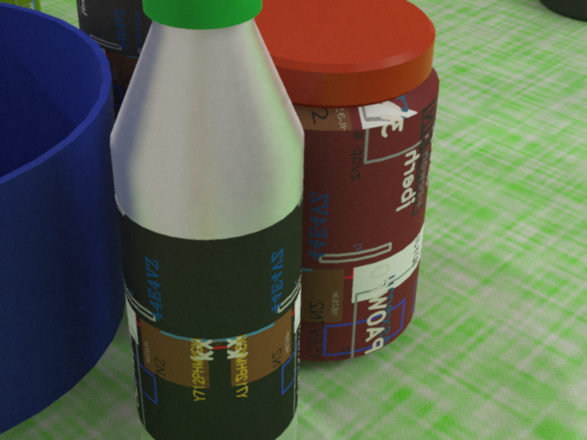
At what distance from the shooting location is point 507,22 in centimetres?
62.7

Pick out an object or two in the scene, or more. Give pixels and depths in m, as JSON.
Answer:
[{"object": "jar", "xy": [357, 162], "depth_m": 0.306}]

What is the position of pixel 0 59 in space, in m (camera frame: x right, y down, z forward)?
(-0.122, -0.067, 0.406)

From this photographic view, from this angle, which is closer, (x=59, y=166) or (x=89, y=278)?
(x=59, y=166)

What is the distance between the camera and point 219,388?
0.285m

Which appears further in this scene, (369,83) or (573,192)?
(573,192)

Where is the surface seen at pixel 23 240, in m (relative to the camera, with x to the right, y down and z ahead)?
(-0.083, 0.006, 0.298)

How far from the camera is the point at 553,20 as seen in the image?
631mm

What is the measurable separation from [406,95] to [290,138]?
0.217ft

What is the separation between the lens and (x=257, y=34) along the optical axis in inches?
9.76

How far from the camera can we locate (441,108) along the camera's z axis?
528 millimetres

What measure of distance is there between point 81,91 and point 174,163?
0.154 meters

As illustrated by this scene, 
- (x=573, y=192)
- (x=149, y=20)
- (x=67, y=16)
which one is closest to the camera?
(x=149, y=20)

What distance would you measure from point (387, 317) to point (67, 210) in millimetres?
119

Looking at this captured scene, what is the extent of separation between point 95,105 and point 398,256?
0.115 metres

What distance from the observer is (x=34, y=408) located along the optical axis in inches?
13.16

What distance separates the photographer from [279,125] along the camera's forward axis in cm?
25.3

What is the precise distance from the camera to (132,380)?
1.151 feet
